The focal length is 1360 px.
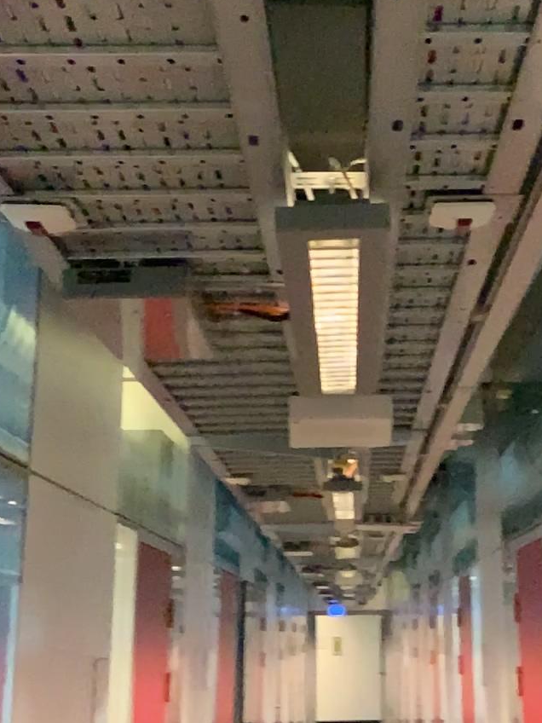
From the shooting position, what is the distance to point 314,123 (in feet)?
11.7

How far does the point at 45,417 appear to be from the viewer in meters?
3.51

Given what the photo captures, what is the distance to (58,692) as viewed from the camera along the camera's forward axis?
11.7ft

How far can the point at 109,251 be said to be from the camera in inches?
81.4

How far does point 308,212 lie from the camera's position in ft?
5.98

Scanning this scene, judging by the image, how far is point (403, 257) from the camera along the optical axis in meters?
2.18

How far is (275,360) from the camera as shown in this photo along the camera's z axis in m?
2.93

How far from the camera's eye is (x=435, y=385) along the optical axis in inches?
124

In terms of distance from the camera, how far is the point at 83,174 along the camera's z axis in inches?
68.0
